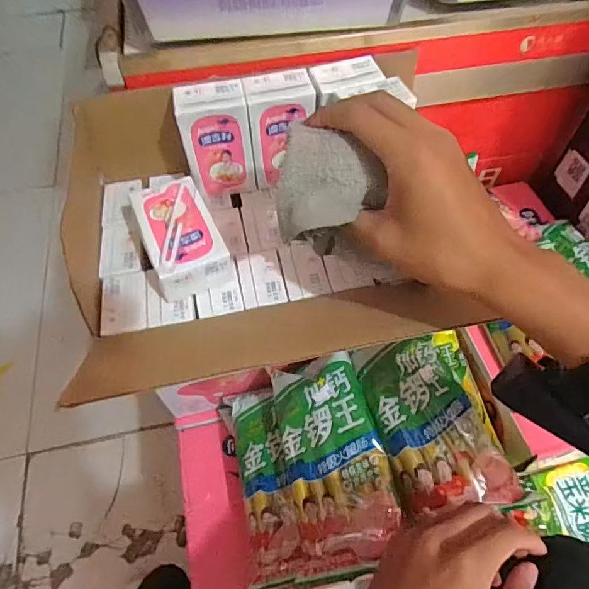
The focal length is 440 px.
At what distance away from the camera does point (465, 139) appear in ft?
1.876

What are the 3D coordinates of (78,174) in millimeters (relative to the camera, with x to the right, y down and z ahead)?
(-180, -100, 364)

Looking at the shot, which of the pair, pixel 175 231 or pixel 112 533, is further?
pixel 112 533

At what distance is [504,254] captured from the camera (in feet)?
0.805

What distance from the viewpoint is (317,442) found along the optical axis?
1.394ft

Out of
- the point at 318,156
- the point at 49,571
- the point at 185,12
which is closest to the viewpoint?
the point at 318,156

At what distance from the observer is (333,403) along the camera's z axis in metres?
0.426

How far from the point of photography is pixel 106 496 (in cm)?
85.4

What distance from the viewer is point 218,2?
0.381 m

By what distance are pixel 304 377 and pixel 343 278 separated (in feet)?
0.362

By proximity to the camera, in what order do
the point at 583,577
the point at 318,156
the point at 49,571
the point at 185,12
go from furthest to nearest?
the point at 49,571 > the point at 583,577 > the point at 185,12 > the point at 318,156

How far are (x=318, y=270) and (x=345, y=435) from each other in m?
0.159

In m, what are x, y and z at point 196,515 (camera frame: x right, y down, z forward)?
(-0.115, 0.259, 0.510)

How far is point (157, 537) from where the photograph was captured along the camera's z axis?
815 mm

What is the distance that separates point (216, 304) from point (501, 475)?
0.989 feet

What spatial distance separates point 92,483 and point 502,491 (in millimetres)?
785

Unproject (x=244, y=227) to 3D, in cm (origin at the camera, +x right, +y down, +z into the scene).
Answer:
(-5.2, -7.0, 45.7)

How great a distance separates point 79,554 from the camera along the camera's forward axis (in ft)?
2.632

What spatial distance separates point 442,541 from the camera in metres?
0.279

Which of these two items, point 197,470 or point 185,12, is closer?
point 185,12

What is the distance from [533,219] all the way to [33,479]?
1.010 metres

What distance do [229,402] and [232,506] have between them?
0.126 meters

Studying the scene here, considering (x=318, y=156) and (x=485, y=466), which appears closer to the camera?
(x=318, y=156)
